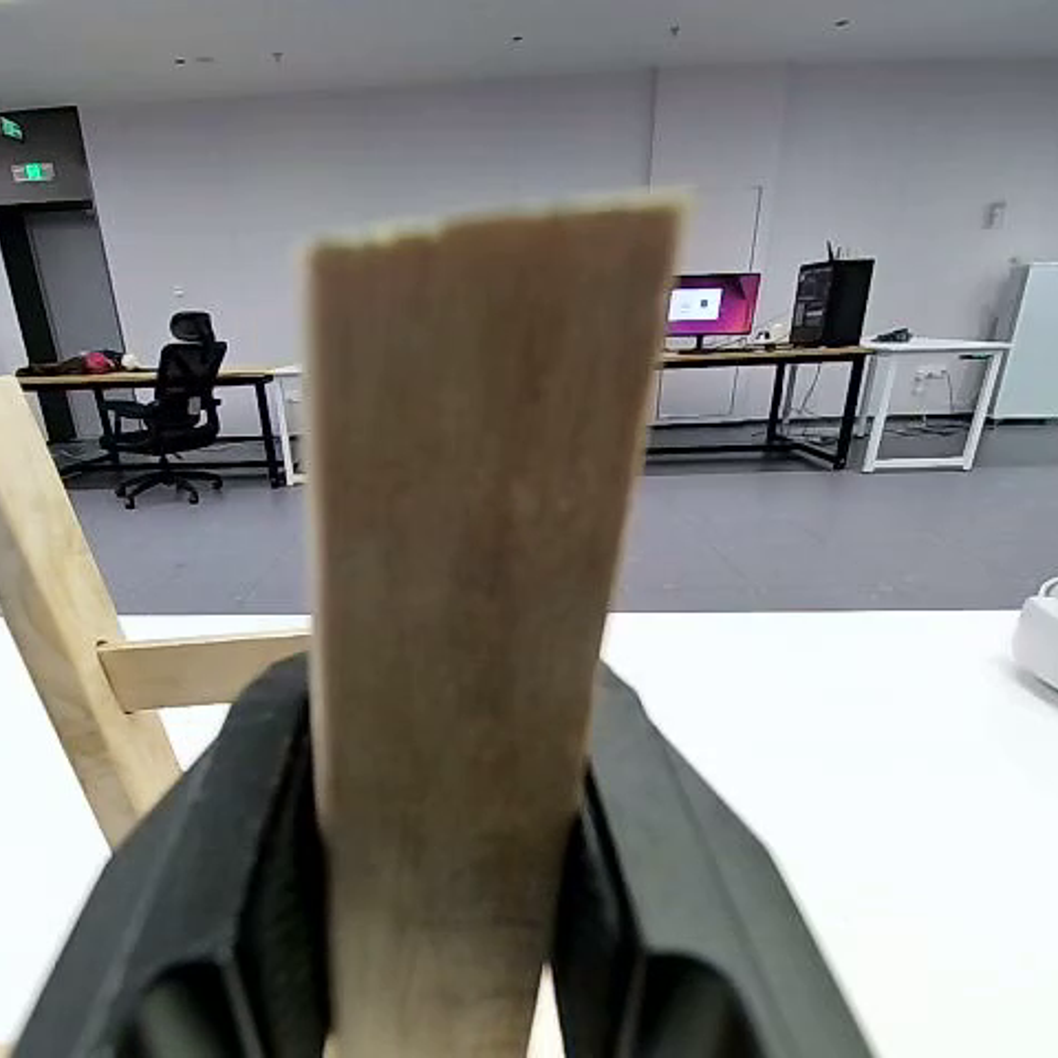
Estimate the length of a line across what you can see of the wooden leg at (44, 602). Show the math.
Physical span ≈ 2.7 cm
Edges: (6, 620), (100, 576)
Apparent span = sqrt((100 - 6)^2 + (620 - 576)^2) = 104 px
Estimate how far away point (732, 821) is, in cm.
6.2
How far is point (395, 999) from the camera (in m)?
0.072
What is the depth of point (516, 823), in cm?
6.2
